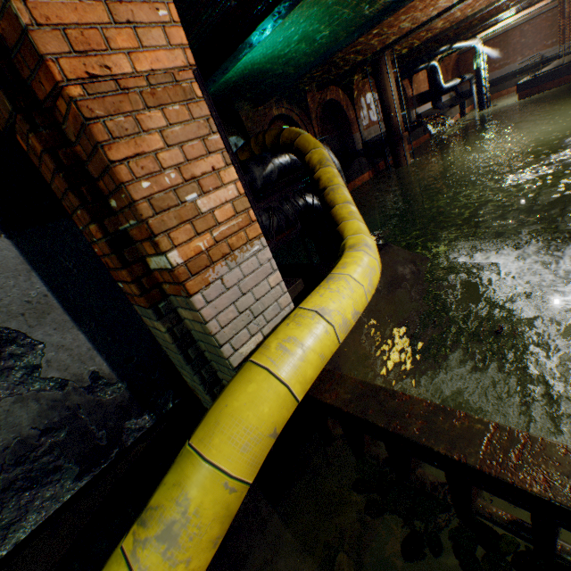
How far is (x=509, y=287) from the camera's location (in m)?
10.2

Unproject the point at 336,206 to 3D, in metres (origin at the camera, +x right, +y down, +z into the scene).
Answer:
(0.66, -1.02, 3.70)

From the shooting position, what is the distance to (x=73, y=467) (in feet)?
6.11

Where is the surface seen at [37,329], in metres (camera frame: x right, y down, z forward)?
(-1.49, 0.26, 1.71)

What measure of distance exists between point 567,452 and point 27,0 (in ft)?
8.72

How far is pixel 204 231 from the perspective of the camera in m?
1.67

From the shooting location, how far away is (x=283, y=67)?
400 inches

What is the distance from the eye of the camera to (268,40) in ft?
25.3

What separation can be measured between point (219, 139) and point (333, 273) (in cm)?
124

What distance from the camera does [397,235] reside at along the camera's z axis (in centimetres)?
1788

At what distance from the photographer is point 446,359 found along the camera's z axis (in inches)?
94.6

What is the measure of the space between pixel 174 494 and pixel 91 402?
996 millimetres

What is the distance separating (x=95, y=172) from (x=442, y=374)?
108 inches

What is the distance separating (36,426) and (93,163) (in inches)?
62.6

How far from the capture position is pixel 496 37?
30.6 m

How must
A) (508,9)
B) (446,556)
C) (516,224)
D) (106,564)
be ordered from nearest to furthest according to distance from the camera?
(106,564) → (446,556) → (516,224) → (508,9)

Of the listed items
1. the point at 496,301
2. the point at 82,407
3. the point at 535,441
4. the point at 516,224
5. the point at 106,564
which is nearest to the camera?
the point at 535,441

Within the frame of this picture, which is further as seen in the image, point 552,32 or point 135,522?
point 552,32

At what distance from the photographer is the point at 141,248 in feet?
5.59

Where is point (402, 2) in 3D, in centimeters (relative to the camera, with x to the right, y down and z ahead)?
(323, -781, 787)

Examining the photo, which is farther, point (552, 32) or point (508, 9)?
point (552, 32)

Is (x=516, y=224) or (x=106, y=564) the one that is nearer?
(x=106, y=564)

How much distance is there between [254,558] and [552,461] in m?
1.61
